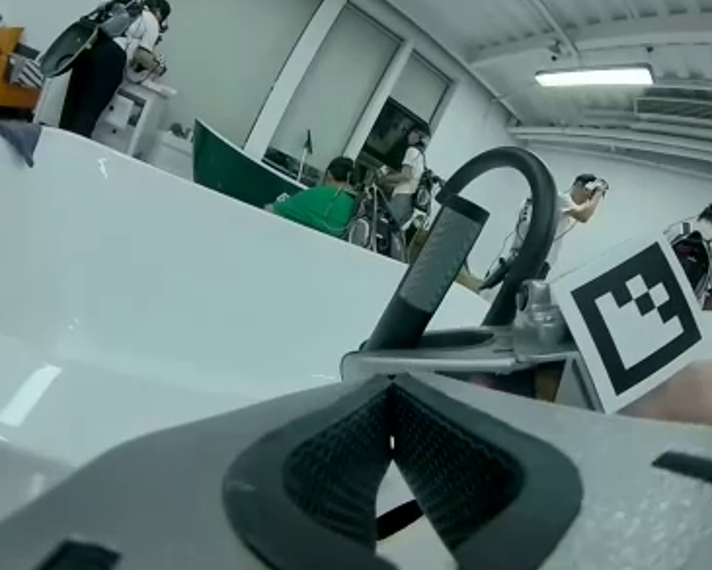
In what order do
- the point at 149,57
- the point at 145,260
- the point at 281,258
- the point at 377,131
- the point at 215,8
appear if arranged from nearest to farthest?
the point at 145,260 → the point at 281,258 → the point at 149,57 → the point at 215,8 → the point at 377,131

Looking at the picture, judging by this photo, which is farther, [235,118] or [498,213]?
[498,213]

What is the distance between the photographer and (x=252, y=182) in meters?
2.253

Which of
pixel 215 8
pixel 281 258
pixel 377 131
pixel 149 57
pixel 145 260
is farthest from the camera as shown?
pixel 377 131

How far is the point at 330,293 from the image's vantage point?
88.5 centimetres

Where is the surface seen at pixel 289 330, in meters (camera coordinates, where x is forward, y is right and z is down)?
(0.815, -0.181, 0.127)

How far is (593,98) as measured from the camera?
7.372 feet

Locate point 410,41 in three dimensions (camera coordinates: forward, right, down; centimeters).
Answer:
(263.6, 58.5, -277.9)

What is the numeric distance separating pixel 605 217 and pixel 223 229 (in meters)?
3.774

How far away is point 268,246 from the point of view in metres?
0.779

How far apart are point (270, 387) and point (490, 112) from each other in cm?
416.1

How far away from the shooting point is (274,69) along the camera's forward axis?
2.510 meters

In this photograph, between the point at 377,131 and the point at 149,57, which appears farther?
the point at 377,131

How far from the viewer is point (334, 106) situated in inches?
113.76

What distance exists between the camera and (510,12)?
5.872ft

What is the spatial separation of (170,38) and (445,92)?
3236 mm

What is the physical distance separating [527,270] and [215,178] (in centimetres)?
251.1

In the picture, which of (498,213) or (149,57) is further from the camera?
(498,213)

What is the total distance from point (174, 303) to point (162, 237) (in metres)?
0.158

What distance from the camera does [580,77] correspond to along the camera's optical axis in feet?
5.791

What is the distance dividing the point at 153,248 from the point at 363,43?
10.864ft

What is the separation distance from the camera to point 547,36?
1778 millimetres

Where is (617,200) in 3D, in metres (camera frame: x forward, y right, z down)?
(2.521, 2.986, -0.863)
